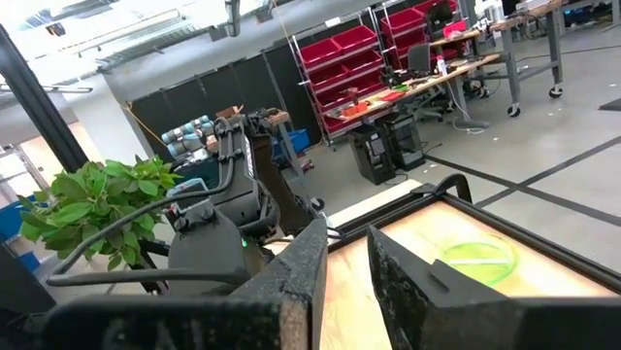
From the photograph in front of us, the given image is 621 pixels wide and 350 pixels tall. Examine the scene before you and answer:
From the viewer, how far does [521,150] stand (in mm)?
2643

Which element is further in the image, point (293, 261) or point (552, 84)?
point (552, 84)

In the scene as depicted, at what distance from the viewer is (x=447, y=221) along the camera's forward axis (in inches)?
28.57

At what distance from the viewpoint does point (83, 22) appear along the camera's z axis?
4.097 m

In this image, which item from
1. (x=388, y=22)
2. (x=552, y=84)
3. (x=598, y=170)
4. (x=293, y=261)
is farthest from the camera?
(x=388, y=22)

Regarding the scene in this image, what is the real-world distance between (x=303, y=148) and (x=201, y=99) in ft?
5.474

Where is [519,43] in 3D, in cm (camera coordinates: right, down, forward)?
(321.7, -207.6, 484.4)

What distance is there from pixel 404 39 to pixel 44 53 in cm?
489.9

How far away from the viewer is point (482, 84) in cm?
423.0

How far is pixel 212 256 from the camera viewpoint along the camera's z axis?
0.236m

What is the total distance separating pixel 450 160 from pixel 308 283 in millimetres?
3191

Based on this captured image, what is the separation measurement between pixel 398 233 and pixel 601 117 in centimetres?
302.1

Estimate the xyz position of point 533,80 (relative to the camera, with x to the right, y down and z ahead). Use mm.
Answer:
(3006, -1316, 4247)

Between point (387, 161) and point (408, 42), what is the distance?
2.420m

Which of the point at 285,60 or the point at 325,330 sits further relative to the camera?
the point at 285,60

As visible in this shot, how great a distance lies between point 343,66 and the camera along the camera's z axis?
4424mm

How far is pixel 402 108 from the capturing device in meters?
3.323

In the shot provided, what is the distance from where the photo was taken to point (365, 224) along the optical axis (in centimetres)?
81.7

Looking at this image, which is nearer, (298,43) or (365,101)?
(365,101)

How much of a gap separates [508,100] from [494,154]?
1552 mm

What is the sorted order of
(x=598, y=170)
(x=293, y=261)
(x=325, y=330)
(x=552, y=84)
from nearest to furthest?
(x=293, y=261)
(x=325, y=330)
(x=598, y=170)
(x=552, y=84)

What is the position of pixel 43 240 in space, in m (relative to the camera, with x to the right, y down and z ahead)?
(-0.401, 0.095, 0.461)

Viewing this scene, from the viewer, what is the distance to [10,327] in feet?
2.139
